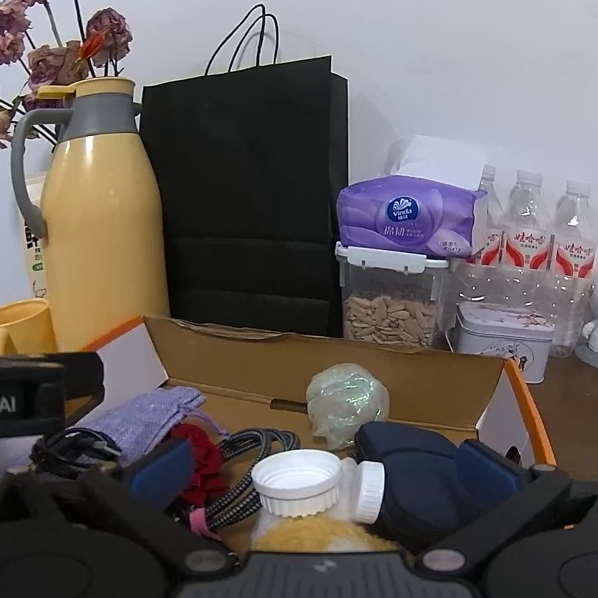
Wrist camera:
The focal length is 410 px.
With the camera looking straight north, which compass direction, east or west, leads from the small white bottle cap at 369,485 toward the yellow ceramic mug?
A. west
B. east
A
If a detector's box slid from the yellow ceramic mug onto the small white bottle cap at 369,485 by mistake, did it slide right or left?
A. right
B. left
A
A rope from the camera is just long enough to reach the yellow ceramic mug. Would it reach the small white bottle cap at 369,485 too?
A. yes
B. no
A
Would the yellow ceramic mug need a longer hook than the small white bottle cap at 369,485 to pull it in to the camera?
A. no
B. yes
B
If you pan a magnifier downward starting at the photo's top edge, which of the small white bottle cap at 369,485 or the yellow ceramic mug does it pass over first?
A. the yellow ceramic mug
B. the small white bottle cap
A
